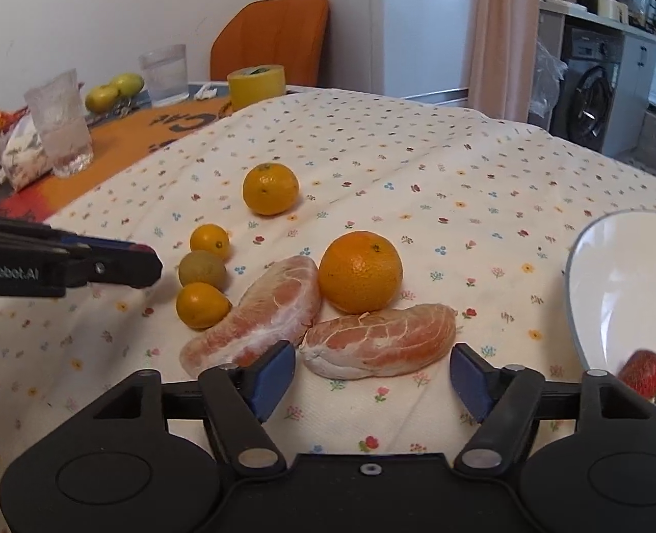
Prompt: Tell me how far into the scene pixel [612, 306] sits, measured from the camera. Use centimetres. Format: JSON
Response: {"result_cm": 16.4}

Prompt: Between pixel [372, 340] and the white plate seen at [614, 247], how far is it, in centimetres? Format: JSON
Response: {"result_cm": 15.3}

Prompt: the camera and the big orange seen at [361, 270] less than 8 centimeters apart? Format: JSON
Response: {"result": false}

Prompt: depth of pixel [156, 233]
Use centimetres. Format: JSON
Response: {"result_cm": 25.7}

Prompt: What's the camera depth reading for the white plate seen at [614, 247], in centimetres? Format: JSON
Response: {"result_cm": 17.5}

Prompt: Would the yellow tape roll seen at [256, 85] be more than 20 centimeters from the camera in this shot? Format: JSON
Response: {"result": true}

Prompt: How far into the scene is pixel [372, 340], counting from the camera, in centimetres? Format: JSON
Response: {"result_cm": 15.9}

